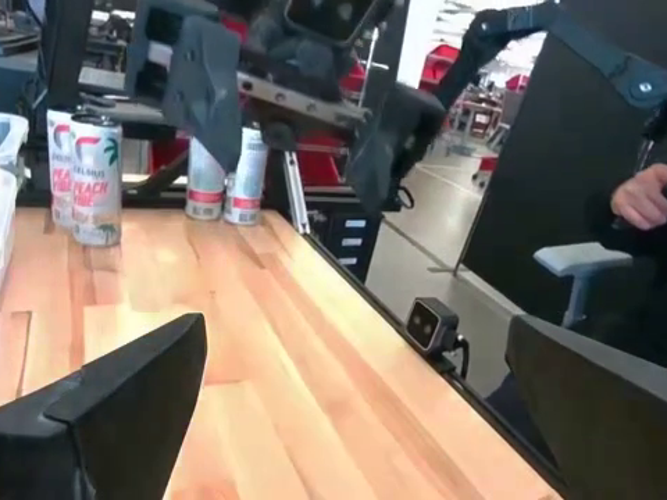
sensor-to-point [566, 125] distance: 88 inches
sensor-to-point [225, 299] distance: 20 inches
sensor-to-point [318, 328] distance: 19 inches
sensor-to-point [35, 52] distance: 42 inches
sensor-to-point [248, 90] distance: 9 inches
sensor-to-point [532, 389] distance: 4 inches
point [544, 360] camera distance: 4 inches
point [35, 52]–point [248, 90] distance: 45 inches
